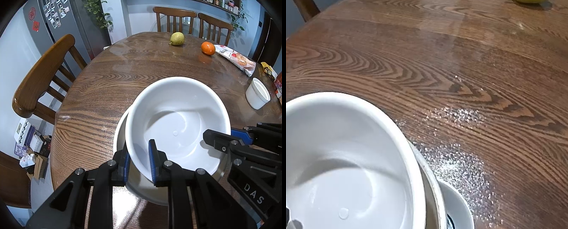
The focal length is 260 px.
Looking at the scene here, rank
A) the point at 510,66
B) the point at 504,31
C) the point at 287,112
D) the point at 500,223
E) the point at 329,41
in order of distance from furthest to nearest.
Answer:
1. the point at 329,41
2. the point at 504,31
3. the point at 510,66
4. the point at 500,223
5. the point at 287,112

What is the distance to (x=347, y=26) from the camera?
1.201 feet

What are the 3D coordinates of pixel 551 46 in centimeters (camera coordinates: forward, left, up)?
(29.5, -15.4, 9.1)

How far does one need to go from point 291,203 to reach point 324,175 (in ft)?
0.098

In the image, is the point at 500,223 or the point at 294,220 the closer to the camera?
the point at 294,220

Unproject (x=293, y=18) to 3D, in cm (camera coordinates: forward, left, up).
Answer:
(128.2, 71.6, 58.3)

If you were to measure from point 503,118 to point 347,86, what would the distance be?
0.543 feet

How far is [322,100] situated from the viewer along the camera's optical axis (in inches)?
4.89

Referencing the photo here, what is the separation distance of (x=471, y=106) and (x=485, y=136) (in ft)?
0.116

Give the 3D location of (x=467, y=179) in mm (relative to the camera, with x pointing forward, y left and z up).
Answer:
(197, -32, -49)

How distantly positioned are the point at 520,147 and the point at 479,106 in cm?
5.4

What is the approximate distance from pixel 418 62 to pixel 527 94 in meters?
0.120

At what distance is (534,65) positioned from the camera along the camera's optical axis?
0.274 metres

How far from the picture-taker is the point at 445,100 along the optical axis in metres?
0.250

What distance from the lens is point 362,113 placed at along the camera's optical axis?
0.390 feet

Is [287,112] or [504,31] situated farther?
[504,31]

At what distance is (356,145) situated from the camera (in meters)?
0.142

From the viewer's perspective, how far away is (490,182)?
19.4cm

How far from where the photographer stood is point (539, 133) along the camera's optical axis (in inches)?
8.58

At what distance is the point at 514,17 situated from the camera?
13.40 inches

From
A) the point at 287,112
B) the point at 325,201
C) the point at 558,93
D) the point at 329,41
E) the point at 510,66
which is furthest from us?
the point at 329,41

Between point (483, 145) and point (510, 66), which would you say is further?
point (510, 66)

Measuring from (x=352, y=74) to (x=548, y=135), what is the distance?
215 mm
